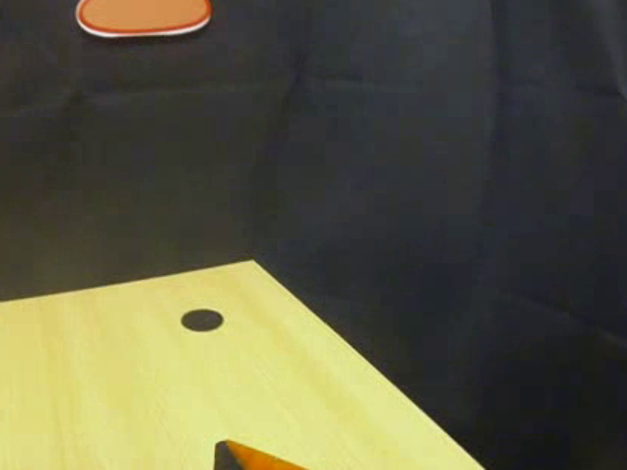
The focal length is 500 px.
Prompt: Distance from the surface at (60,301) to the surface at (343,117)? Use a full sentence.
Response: The estimated distance from the surface at (60,301) to the surface at (343,117) is 51.1 centimeters.

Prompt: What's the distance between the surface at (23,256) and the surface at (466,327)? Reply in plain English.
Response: Straight-line distance, the surface at (23,256) to the surface at (466,327): 70.4 centimeters.

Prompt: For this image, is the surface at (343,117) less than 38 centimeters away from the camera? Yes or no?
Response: no

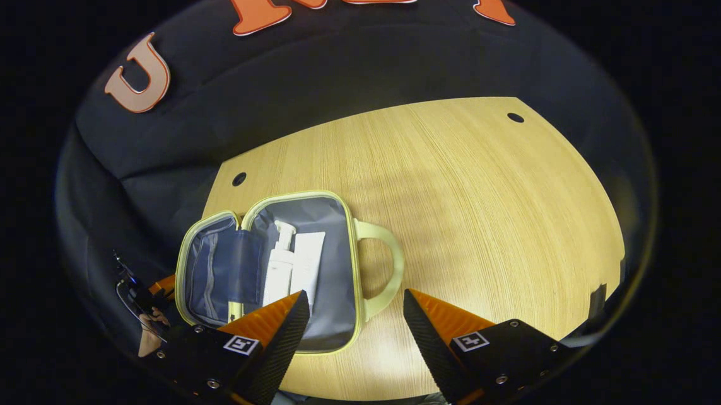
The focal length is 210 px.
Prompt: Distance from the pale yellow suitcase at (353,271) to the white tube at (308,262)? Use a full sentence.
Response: The estimated distance from the pale yellow suitcase at (353,271) to the white tube at (308,262) is 10.7 centimeters.

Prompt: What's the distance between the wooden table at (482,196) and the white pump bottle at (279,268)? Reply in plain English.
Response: Straight-line distance, the wooden table at (482,196) to the white pump bottle at (279,268): 40.4 centimeters.

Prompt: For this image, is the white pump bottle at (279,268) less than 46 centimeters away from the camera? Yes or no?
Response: yes

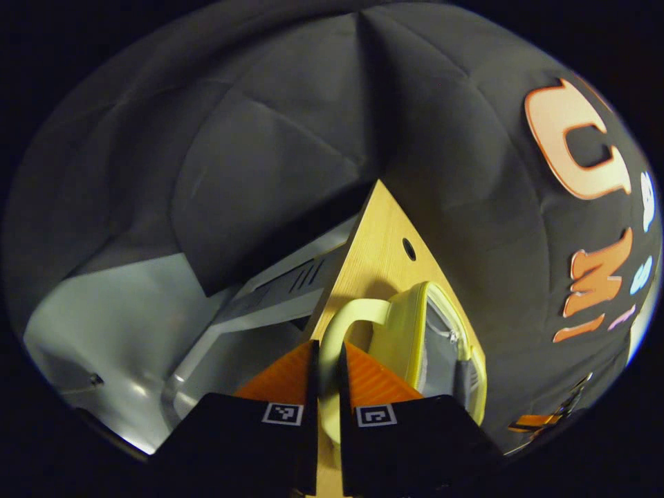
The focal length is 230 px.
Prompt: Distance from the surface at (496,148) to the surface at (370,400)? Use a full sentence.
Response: The estimated distance from the surface at (496,148) to the surface at (370,400) is 53.3 centimeters.

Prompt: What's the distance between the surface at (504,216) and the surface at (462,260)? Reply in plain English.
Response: Straight-line distance, the surface at (504,216) to the surface at (462,260): 21.7 centimeters.

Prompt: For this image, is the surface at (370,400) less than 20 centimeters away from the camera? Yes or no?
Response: yes

